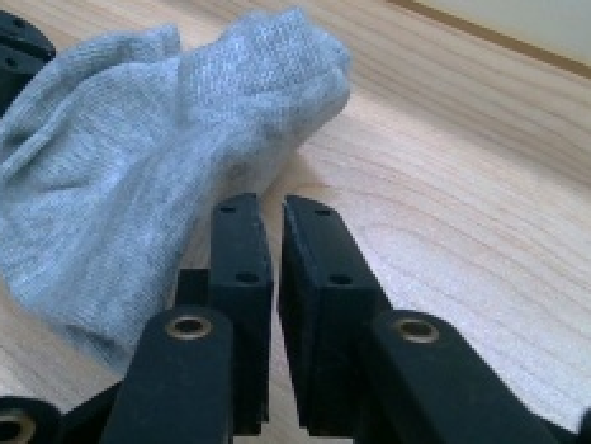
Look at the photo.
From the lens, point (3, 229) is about 4.0 inches away.
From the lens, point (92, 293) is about 3.5 inches away.
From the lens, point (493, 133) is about 6.5 inches away.
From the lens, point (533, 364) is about 5.1 inches away.
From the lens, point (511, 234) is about 5.8 inches away.
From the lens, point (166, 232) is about 3.5 inches away.
